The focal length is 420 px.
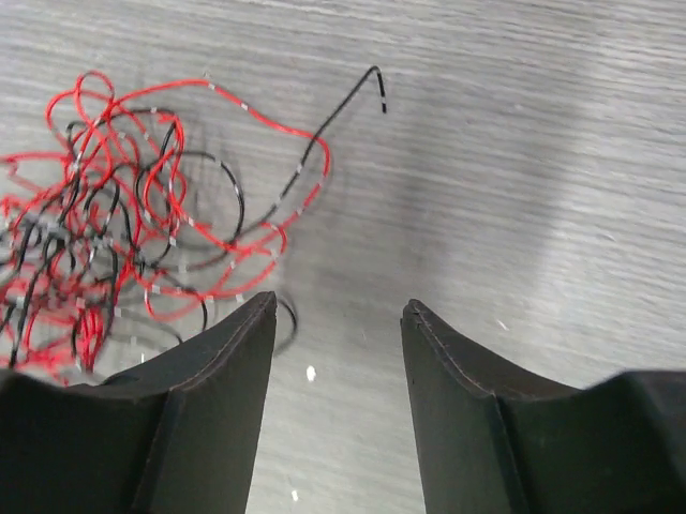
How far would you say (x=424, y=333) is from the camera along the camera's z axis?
0.11m

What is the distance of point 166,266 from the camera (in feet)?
0.60

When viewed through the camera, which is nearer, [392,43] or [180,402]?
[180,402]

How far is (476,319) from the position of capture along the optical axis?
6.44 inches

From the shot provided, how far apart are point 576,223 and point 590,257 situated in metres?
0.01

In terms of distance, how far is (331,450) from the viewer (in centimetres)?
18.4

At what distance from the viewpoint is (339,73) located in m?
0.16

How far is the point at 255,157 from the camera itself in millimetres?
167

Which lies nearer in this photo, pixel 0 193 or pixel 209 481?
pixel 209 481

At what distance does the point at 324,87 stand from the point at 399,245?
6.7 cm

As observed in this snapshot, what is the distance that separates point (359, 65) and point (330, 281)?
0.08 metres

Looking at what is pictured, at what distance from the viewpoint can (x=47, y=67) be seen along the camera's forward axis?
17.6 centimetres

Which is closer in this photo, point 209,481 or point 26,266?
point 209,481

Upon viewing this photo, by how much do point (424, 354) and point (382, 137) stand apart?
0.282 feet

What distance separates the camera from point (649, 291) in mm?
151

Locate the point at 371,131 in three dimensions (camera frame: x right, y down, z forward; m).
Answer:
(0.010, -0.047, 0.158)

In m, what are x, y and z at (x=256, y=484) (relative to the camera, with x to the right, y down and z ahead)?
(-0.041, 0.106, 0.194)

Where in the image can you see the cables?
(118, 236)
